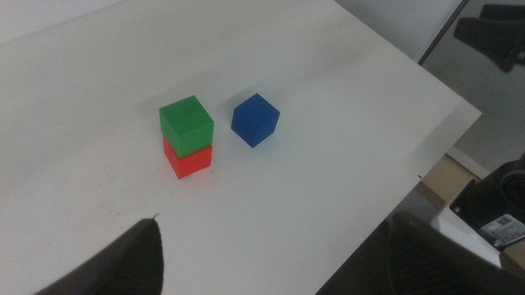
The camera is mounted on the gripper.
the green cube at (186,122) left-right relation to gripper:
left
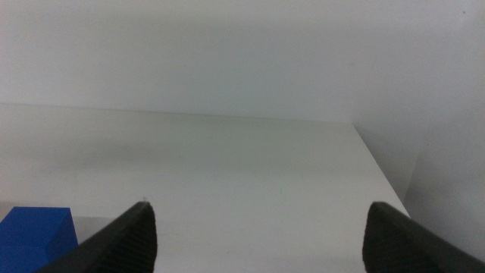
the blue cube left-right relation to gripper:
left
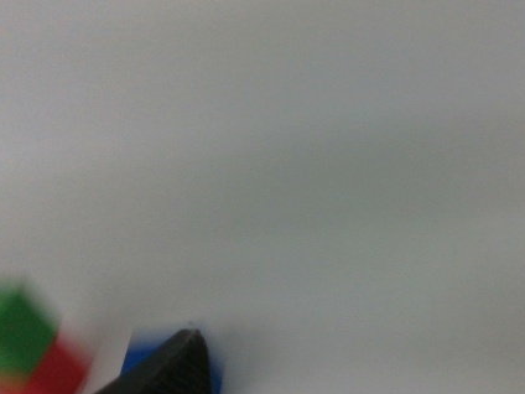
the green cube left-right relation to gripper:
left
